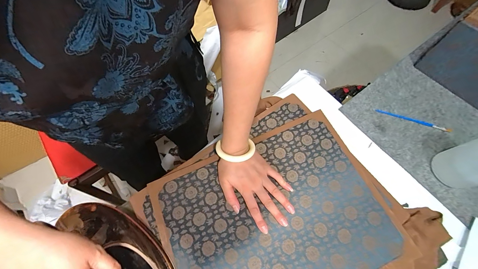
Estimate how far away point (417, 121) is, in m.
0.502
